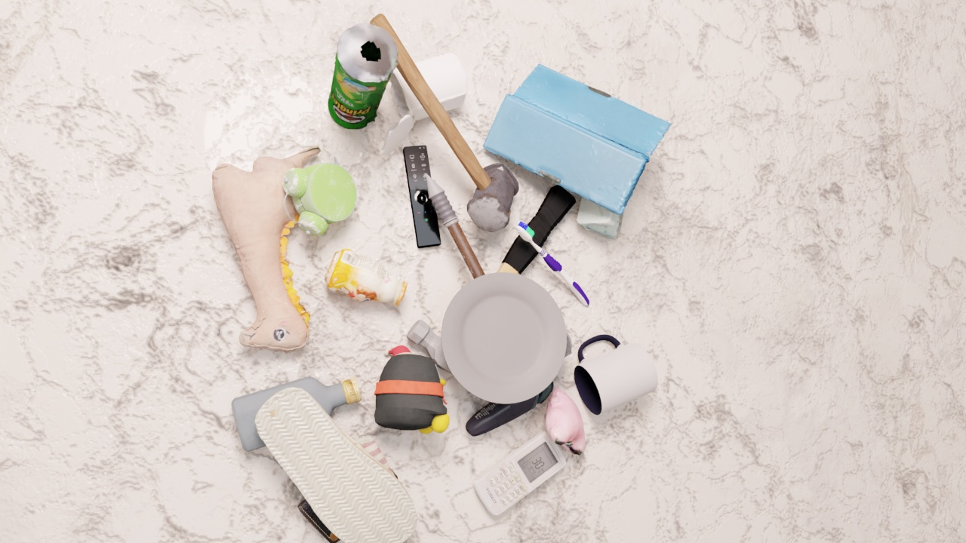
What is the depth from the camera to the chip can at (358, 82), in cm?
89.6
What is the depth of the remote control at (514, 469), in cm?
100.7
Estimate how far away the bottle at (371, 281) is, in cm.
95.4
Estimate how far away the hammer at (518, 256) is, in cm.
102.3
